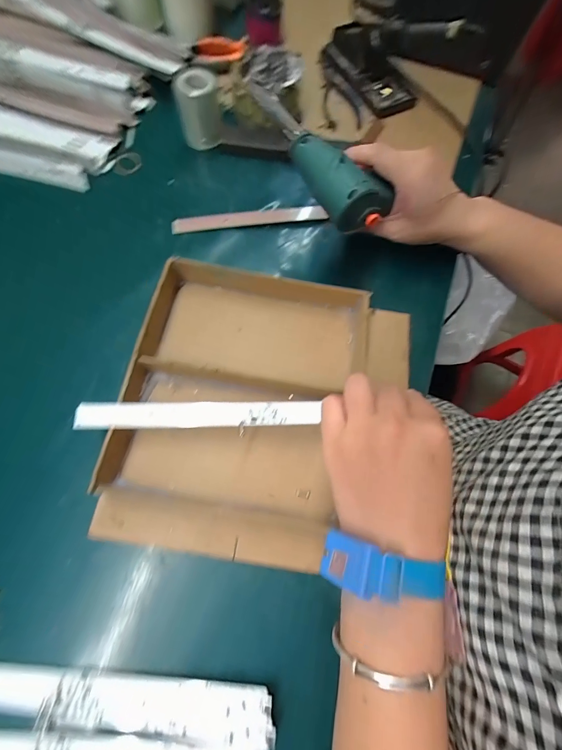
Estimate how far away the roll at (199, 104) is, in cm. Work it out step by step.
Endpoints: (191, 67), (205, 151)
True span ≈ 10.5 cm
Span in pixels = √((205 - 191)² + (151 - 67)²) = 85 px
Focal length ≈ 330 px
Distance = focal length × true span / span in pixels = 330 × 10.5 / 85 = 40.8 cm
